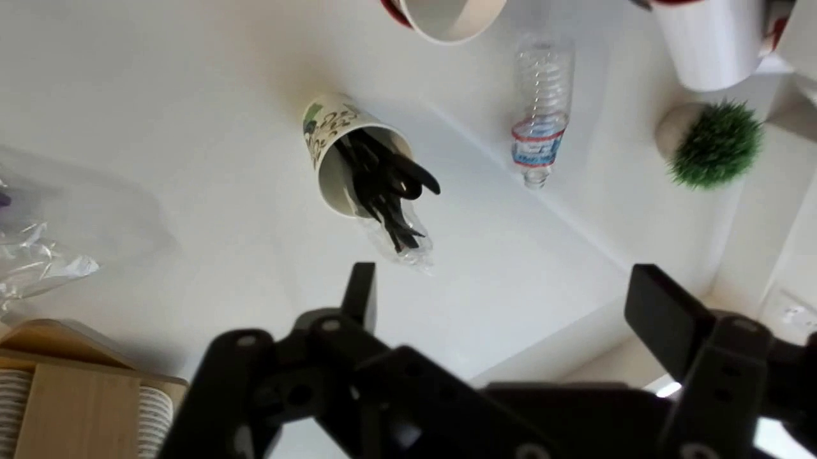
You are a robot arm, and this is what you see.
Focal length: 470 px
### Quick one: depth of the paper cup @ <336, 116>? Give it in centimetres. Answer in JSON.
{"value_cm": 40.8}

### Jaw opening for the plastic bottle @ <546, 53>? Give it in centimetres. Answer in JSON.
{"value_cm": 5.9}

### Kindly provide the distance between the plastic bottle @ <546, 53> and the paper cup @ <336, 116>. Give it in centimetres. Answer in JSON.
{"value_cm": 25.7}

